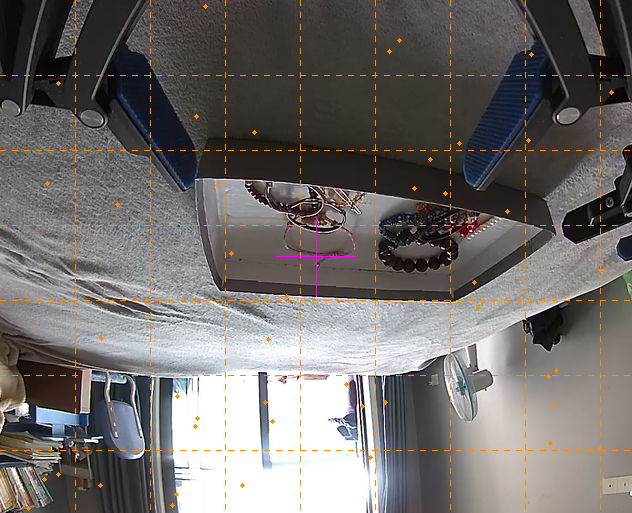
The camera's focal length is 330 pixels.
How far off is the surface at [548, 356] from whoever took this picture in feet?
4.4
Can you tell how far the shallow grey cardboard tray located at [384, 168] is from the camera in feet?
0.7
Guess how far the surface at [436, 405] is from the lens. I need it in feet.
7.3
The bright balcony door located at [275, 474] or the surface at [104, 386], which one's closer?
surface at [104, 386]
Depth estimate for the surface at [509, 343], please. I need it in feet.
5.4
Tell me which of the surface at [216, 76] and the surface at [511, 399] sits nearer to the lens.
surface at [216, 76]
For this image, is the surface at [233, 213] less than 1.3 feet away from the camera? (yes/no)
yes
